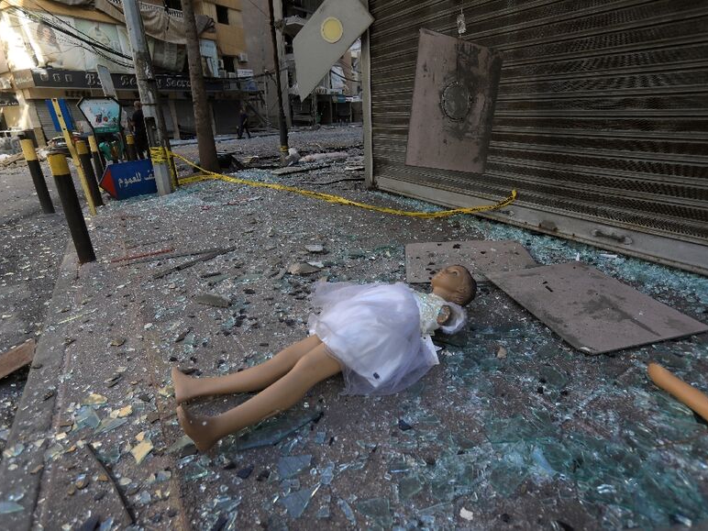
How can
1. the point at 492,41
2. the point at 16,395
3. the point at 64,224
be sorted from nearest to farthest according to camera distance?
1. the point at 16,395
2. the point at 492,41
3. the point at 64,224

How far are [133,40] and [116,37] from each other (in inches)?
774

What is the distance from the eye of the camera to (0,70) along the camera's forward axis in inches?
811

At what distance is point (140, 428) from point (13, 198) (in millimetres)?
9506

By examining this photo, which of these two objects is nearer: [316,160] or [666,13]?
[666,13]

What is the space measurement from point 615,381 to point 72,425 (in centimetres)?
292

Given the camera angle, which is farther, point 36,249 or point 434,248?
point 36,249

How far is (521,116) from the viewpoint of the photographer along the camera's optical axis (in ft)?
14.1

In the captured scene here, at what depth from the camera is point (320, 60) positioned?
5677mm

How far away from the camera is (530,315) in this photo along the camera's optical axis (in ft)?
9.30

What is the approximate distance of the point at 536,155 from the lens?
4285 millimetres

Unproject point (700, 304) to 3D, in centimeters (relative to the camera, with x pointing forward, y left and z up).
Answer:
(284, -254, -28)

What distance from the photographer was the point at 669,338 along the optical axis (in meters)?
2.43

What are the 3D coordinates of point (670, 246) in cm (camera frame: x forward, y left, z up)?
(338, -276, 17)

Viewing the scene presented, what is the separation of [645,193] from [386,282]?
8.05 ft

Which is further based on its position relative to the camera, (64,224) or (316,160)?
(316,160)

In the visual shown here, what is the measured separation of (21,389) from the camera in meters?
2.53

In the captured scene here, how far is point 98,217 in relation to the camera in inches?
238

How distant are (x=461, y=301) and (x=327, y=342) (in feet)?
3.11

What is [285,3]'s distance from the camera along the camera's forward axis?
20152 mm

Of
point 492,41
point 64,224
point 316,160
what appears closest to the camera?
point 492,41

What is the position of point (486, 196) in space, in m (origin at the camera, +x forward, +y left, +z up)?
(4.96, -1.71, 0.89)

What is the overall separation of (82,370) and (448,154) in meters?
4.21
